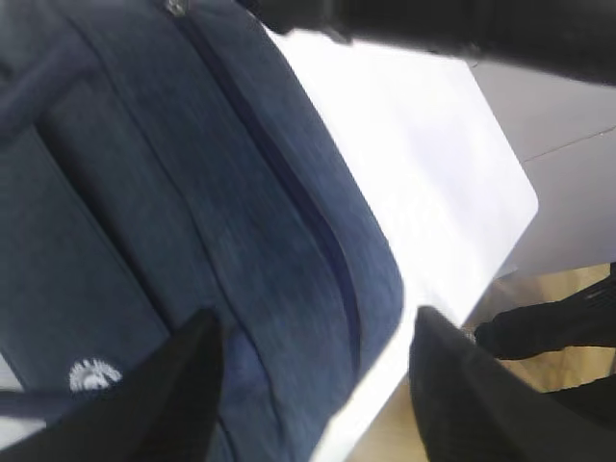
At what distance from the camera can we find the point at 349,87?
562 millimetres

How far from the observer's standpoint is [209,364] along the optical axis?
104mm

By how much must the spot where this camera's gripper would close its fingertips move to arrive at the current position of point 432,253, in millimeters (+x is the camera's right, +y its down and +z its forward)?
(149, 11, 460)

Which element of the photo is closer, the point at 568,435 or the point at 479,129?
the point at 568,435

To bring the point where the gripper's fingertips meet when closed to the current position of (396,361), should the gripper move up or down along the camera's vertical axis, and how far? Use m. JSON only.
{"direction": "down", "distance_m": 0.116}

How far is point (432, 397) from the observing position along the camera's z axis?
10.1 centimetres

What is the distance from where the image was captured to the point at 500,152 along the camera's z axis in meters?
0.77

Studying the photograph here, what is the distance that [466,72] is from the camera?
77.1 cm

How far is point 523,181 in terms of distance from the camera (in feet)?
2.62

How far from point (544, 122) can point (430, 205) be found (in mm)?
347

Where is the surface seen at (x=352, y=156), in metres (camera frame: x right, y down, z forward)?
(0.050, -0.066, 0.531)

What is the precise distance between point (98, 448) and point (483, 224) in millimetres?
673

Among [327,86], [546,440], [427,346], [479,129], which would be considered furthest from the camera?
[479,129]

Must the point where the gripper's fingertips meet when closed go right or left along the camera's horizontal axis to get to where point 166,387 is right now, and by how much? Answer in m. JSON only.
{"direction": "left", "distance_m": 0.027}

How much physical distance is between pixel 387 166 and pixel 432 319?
470 millimetres

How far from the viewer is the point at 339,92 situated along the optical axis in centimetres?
54.6

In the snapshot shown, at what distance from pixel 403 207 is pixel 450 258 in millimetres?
99

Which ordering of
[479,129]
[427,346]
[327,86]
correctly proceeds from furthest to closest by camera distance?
[479,129], [327,86], [427,346]

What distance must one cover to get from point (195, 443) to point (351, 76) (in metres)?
0.53

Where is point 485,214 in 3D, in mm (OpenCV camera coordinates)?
(257, -2, 689)

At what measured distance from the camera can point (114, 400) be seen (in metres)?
0.08

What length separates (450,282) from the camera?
23.16 inches

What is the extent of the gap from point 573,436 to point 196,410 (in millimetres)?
67

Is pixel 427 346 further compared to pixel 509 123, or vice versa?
pixel 509 123

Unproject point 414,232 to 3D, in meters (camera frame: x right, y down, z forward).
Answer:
(0.127, 0.021, 0.567)

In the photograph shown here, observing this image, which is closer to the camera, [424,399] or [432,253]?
[424,399]

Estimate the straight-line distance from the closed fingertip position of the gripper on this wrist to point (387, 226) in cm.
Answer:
42.6
